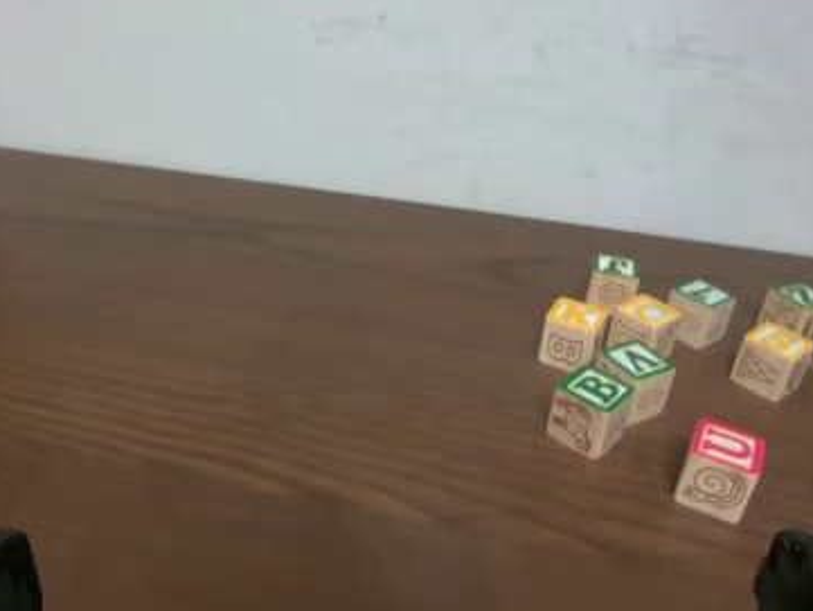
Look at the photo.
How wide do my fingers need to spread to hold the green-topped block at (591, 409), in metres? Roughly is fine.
0.04 metres
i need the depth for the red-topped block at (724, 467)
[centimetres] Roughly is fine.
32 centimetres
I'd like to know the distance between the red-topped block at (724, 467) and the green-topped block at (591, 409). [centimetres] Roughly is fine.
6 centimetres
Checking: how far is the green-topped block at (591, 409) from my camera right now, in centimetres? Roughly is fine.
35 centimetres
